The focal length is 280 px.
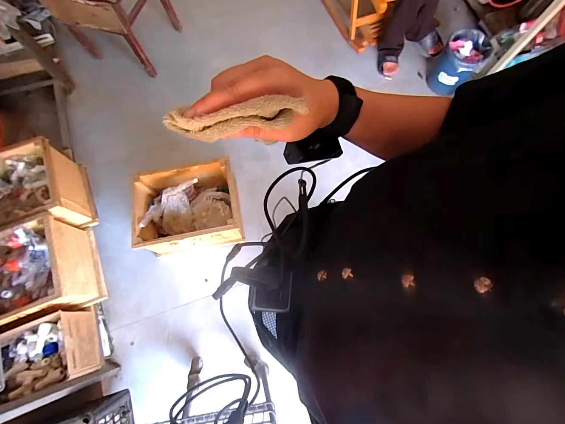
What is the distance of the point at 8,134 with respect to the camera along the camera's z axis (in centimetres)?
146.4

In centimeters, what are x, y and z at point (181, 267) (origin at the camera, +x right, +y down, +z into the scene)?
(-47.8, 26.1, 133.0)

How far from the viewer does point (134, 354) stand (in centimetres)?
120.0

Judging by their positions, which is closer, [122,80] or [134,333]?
[134,333]

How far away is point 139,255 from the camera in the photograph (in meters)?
1.336

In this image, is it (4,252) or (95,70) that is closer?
(4,252)

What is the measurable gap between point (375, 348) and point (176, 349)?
119.8 cm

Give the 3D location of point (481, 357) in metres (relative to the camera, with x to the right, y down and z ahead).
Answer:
(0.162, 0.118, 0.229)

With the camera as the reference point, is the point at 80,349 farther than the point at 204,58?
No

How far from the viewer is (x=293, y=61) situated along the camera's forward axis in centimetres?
182.2

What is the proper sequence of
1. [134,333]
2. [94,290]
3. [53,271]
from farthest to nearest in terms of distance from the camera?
1. [134,333]
2. [94,290]
3. [53,271]

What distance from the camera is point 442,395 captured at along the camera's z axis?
21.7 centimetres

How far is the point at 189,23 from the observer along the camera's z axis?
5.701 ft

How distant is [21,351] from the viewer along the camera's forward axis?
3.227 ft

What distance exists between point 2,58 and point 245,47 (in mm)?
1262

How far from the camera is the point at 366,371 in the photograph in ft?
0.806

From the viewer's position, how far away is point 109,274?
1.251 meters

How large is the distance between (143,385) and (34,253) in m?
0.665

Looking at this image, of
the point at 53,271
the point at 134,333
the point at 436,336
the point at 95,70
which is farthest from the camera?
the point at 95,70

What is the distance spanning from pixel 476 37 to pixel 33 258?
7.054 ft

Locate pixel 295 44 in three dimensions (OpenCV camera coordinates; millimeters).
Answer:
(85, -1061, 1786)

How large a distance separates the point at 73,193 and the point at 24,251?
0.279m

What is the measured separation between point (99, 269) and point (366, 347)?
122.7 cm
